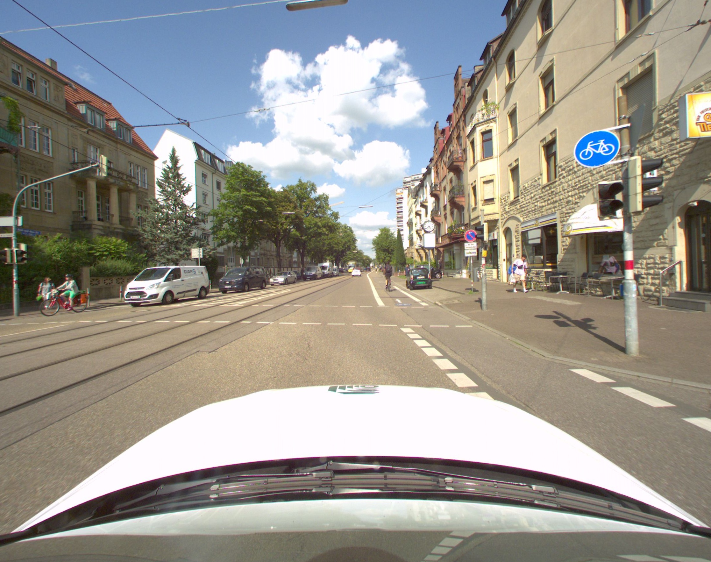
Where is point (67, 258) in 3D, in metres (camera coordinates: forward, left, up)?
(17.64, 16.81, 1.29)

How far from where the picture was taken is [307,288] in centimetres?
2267

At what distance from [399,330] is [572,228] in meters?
8.71

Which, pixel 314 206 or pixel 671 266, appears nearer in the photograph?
pixel 671 266

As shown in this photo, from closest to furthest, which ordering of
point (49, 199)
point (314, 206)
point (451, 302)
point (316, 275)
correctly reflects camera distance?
point (451, 302) → point (49, 199) → point (316, 275) → point (314, 206)

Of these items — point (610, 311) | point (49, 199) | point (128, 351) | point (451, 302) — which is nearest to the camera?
point (128, 351)

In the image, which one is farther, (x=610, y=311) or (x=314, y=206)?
(x=314, y=206)

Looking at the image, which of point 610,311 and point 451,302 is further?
point 451,302

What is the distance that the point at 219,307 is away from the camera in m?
12.6

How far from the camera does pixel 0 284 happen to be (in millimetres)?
16046

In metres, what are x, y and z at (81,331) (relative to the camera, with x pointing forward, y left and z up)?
(8.21, 7.36, -1.34)

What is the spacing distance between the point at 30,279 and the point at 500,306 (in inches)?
922

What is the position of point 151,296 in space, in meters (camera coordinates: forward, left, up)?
(14.46, 9.69, -0.74)

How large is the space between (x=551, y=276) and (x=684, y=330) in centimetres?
793

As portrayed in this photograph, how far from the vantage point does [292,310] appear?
37.6 ft

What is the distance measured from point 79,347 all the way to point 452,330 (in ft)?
26.6

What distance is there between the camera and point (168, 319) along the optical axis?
9.81 meters

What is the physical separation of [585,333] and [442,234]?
3498 cm

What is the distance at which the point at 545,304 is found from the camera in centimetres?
1006

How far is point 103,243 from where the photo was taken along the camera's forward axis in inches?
844

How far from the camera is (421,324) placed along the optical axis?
325 inches

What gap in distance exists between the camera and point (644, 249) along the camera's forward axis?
9.82 m

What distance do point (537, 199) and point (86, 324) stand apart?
19.8 m
